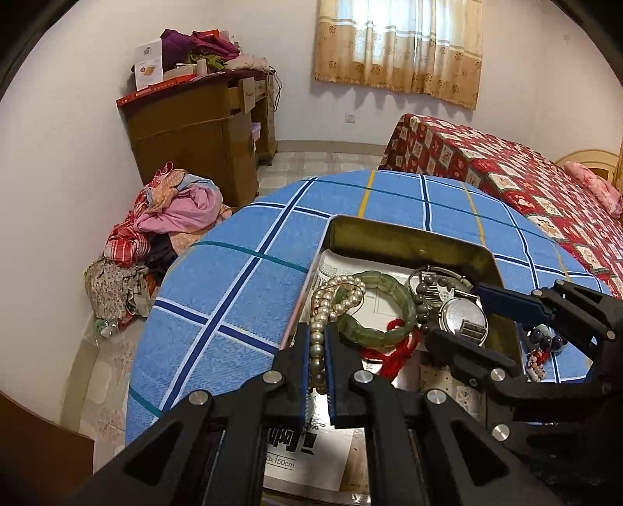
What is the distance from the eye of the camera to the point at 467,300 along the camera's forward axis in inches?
4.98

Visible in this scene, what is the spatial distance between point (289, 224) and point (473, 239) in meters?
0.22

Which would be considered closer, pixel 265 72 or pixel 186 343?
pixel 186 343

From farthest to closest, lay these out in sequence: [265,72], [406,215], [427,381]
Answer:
[265,72] → [406,215] → [427,381]

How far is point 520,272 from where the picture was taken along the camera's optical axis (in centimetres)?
20.6

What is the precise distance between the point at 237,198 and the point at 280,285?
106.2 centimetres

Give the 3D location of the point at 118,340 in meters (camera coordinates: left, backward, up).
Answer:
(0.817, -0.716, -0.301)

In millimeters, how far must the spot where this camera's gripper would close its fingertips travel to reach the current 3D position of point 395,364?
61

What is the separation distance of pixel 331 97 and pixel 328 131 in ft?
1.11

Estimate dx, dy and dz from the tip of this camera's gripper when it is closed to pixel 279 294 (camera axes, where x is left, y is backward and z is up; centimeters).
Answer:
(2.6, -5.2, 1.5)

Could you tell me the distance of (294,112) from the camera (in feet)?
5.79

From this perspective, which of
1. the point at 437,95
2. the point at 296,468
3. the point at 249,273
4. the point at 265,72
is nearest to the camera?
the point at 296,468

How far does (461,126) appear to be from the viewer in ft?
3.17

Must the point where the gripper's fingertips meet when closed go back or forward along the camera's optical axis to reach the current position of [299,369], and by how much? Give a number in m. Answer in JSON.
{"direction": "back", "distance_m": 0.051}

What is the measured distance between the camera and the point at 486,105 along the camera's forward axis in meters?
1.45

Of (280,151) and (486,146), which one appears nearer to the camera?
(486,146)

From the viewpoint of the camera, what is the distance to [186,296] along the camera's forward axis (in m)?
0.17

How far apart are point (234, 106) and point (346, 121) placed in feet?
4.40

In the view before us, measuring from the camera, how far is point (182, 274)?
0.19 metres

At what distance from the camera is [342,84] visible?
5.131 feet

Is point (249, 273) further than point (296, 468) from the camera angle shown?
Yes

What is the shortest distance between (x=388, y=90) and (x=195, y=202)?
181.0cm

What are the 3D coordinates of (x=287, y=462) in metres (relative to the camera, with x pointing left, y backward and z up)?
(0.015, -0.100, -0.108)

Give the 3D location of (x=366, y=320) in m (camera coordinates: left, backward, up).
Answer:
(-0.039, -0.173, -0.039)

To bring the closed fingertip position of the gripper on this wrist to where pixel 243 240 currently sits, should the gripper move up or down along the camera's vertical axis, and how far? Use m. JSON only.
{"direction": "up", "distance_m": 0.061}

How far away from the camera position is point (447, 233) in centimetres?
24.8

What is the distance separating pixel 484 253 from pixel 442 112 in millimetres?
2304
